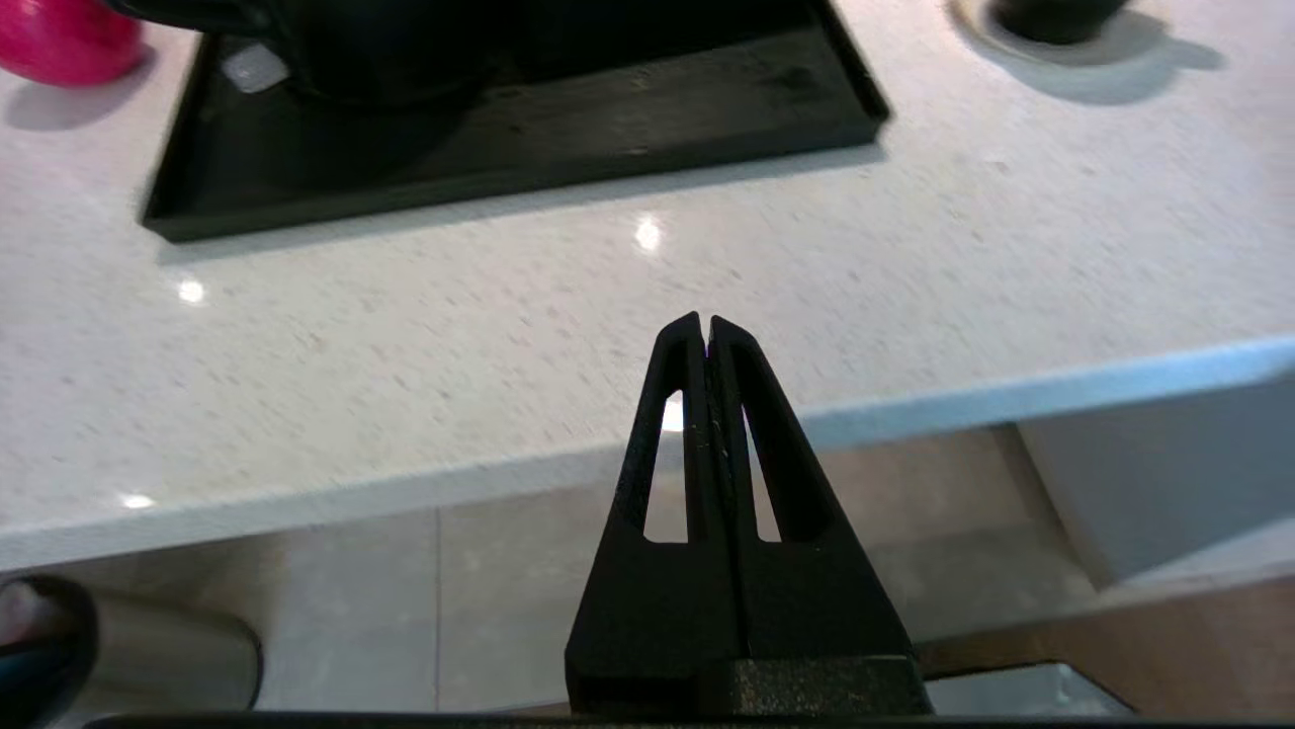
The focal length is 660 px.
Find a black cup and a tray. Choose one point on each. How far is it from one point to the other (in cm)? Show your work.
Black cup: at (370, 52), depth ≈ 32.7 cm
Tray: at (757, 89), depth ≈ 34.6 cm
Gap in the image plane ≈ 19.7 cm
Depth gap = 34.6 - 32.7 = 1.9 cm
Distance = √(gap in the image plane² + depth gap²) = √(19.7² + 1.9²) = 19.8 cm
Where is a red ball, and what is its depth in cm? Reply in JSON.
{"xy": [69, 44], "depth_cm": 34.2}
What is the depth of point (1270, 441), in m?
0.658
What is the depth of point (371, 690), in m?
0.933
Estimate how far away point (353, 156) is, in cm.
33.6
